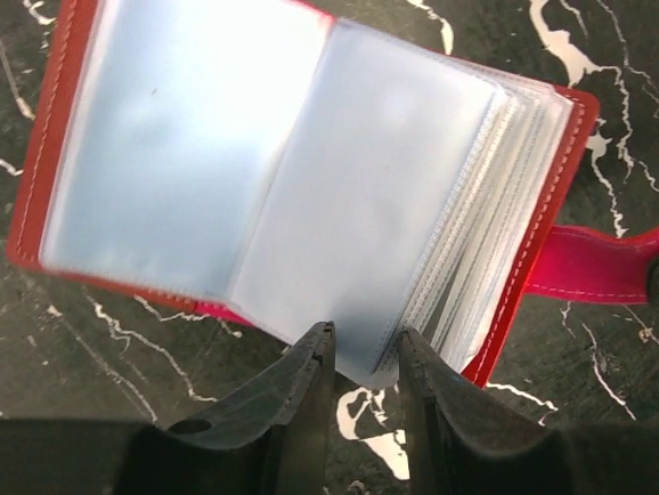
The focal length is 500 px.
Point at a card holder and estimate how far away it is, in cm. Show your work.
Position in the image: (294, 171)
Endpoints: (40, 102), (533, 258)
Size in pixels = √((533 − 40)² + (258 − 102)²) = 517 px
True size ≈ 14.4 cm
Distance = focal length × true size ÷ size in pixels = 500 × 14.4 ÷ 517 = 13.9 cm
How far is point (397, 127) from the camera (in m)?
0.14
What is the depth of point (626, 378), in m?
0.21
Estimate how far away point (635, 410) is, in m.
0.21
